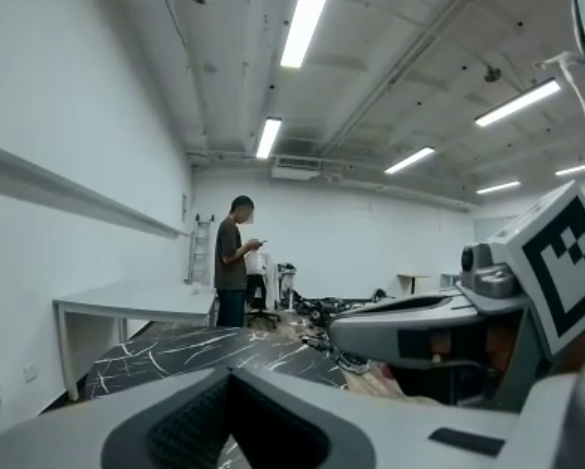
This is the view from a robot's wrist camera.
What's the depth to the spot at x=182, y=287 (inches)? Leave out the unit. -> 68.9
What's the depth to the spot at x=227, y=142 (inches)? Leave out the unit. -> 168.0
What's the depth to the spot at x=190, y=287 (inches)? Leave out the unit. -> 70.5
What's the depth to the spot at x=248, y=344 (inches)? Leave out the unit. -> 32.2
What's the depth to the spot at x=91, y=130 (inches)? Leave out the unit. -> 41.2
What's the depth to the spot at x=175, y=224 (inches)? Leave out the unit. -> 133.4
